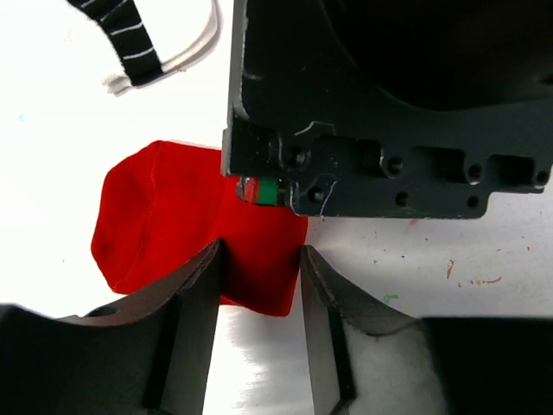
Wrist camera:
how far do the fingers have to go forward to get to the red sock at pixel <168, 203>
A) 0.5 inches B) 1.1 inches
B

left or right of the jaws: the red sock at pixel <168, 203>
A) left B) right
A

